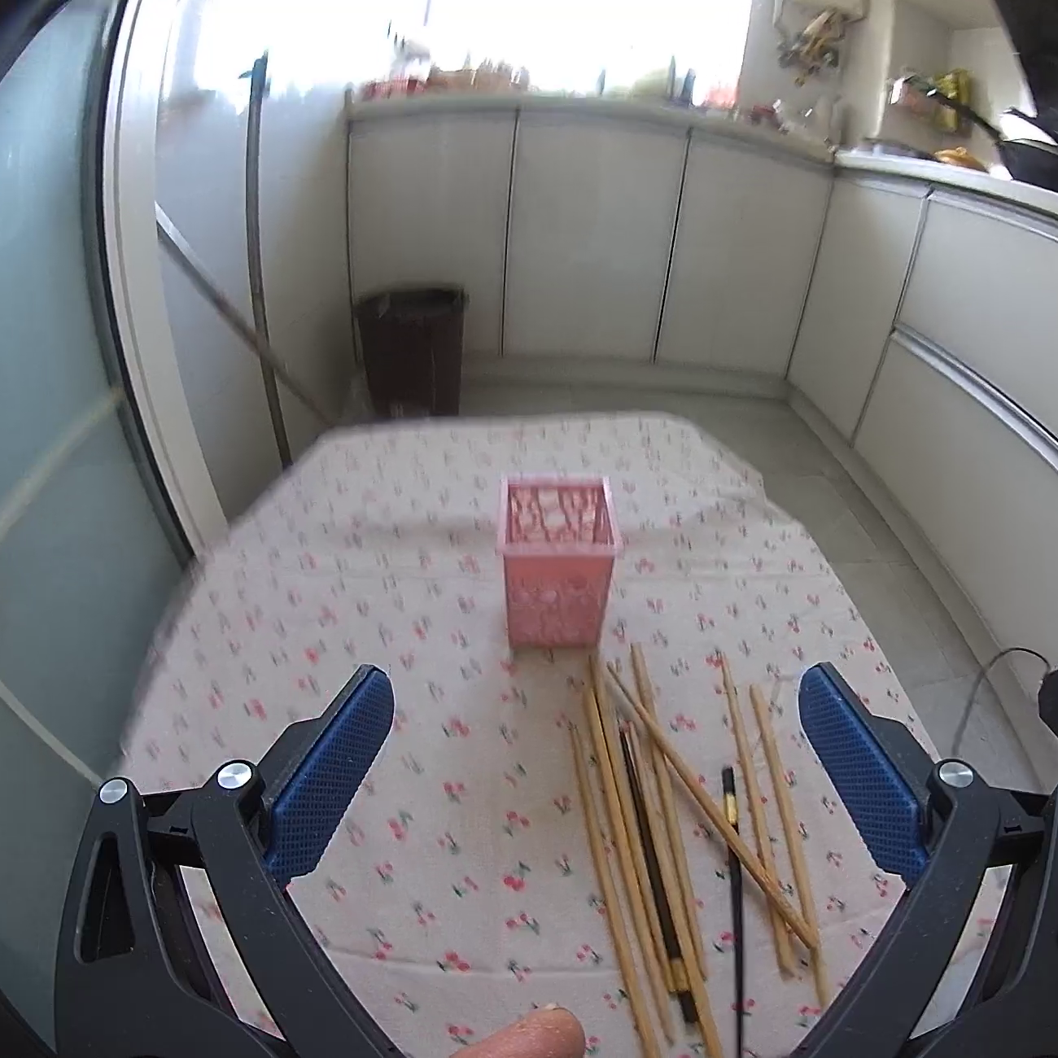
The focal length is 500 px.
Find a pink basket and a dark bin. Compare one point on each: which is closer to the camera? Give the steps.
Pink basket: at (556, 589), depth ≈ 32.1 cm
Dark bin: at (411, 328), depth ≈ 87.6 cm
Comparison: 32.1 < 87.6
Answer: pink basket
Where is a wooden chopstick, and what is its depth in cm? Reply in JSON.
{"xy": [754, 692], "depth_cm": 34.1}
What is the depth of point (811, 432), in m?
1.281
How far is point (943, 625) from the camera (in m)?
0.767
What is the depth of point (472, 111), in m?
0.798
